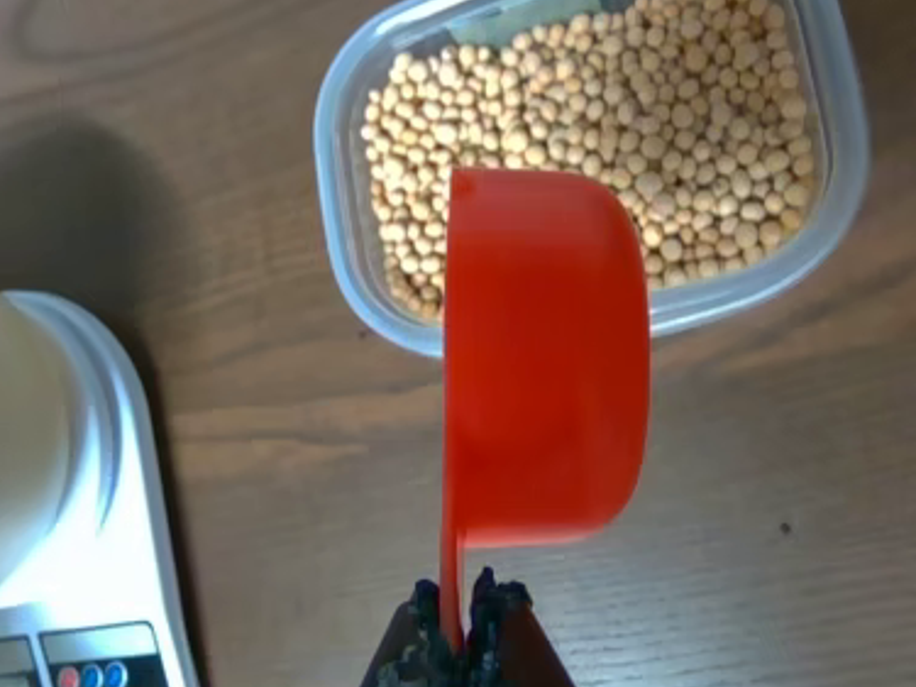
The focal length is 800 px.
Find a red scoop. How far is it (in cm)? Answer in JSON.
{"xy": [548, 289], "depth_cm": 9.9}
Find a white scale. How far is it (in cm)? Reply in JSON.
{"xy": [59, 668], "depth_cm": 36.2}
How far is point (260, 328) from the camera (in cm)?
35.1
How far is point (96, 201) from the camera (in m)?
0.39
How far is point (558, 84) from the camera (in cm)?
25.4
